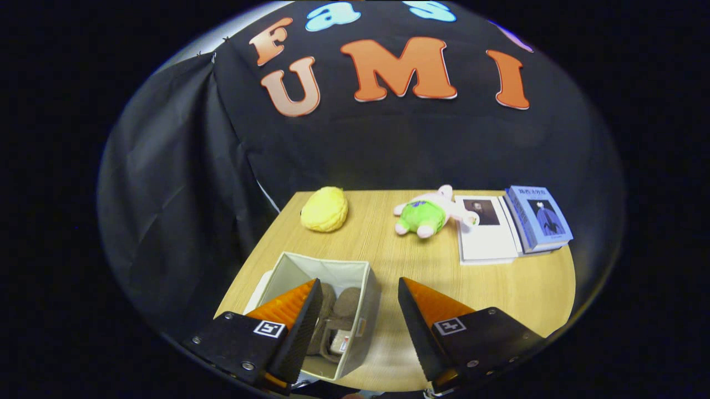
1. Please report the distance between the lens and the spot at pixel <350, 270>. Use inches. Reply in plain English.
The spot at pixel <350, 270> appears at a camera distance of 12.5 in.
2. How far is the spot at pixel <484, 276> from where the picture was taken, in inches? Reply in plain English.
The z-distance from the camera to the spot at pixel <484, 276> is 13.7 in.
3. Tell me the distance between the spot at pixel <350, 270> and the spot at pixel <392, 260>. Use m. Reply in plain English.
Straight-line distance, the spot at pixel <350, 270> to the spot at pixel <392, 260>: 0.186 m.
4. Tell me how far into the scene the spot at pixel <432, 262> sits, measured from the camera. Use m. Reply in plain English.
In this image, the depth of the spot at pixel <432, 262> is roughly 0.431 m.
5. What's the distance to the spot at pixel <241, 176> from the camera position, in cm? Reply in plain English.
The depth of the spot at pixel <241, 176> is 85.1 cm.
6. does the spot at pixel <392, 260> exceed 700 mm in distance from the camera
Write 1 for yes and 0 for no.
0
